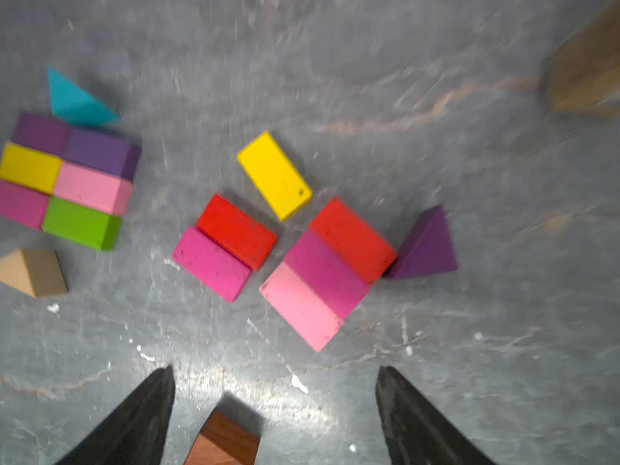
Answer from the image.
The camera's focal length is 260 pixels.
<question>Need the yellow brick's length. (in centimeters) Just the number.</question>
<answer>6.2</answer>
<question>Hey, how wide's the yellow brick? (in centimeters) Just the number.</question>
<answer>3.2</answer>
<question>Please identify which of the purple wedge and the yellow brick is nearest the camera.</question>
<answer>purple wedge</answer>
